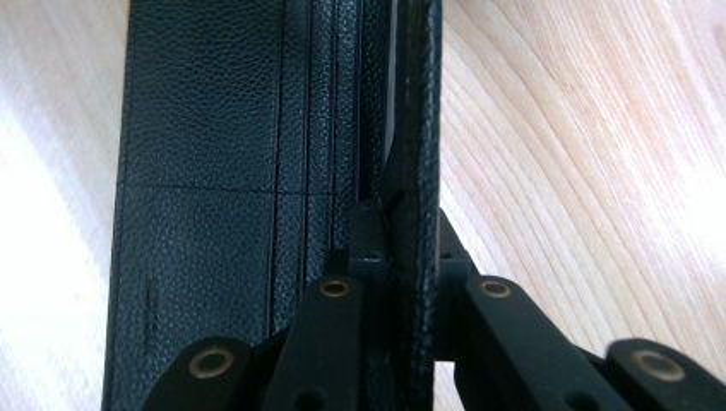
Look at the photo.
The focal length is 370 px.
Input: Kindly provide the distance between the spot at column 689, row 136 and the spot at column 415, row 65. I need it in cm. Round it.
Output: ~18 cm.
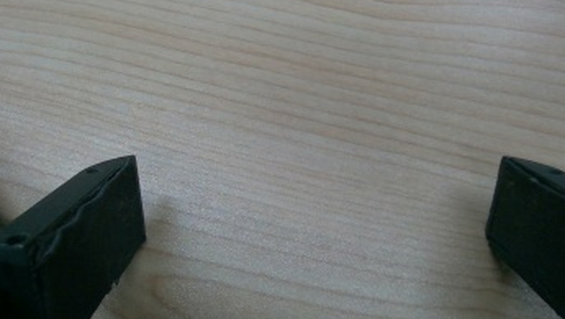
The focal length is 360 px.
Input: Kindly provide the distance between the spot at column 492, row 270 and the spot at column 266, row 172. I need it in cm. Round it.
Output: ~6 cm.
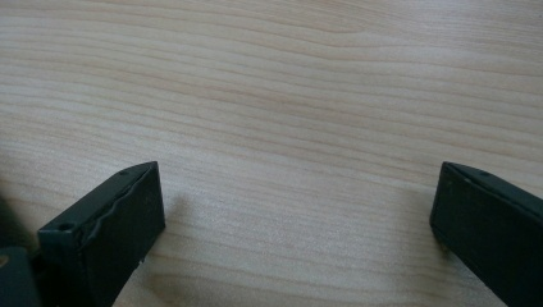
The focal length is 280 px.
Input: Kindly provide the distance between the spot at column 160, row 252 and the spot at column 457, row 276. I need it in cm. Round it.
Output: ~10 cm.
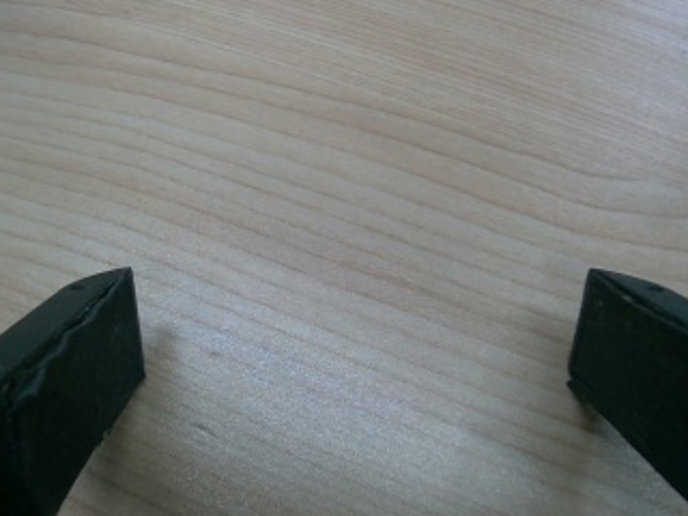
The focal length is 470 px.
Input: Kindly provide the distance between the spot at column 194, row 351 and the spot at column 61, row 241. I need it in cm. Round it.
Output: ~4 cm.
